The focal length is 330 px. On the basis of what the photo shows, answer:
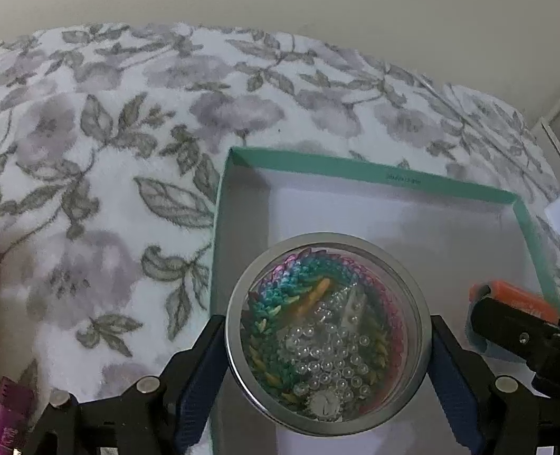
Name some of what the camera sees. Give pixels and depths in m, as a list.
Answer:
- flowered blanket [77, 128]: 0.200 m
- round tin [327, 341]: 0.099 m
- teal-rimmed box [366, 177]: 0.198 m

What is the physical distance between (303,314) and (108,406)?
68 millimetres

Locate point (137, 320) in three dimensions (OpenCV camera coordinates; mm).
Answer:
(-73, 45, 147)

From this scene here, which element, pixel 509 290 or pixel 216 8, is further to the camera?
pixel 216 8

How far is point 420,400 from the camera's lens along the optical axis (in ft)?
0.474

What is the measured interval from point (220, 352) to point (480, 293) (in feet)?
0.422

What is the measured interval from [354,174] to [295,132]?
0.066m

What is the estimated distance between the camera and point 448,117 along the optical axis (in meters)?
0.302

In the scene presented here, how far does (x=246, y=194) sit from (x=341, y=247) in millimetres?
95

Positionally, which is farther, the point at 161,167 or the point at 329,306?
the point at 161,167

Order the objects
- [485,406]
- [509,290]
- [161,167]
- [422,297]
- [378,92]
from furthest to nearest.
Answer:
[378,92] > [161,167] > [509,290] > [422,297] > [485,406]

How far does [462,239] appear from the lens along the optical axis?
0.686 ft

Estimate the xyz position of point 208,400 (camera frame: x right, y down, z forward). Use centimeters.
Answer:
(-2.3, 5.2, 8.8)

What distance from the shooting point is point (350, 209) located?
0.665ft

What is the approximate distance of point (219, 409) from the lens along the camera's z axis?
130mm

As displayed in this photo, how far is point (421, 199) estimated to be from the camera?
0.214 metres

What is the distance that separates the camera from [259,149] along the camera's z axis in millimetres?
176

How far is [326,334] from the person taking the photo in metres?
0.100
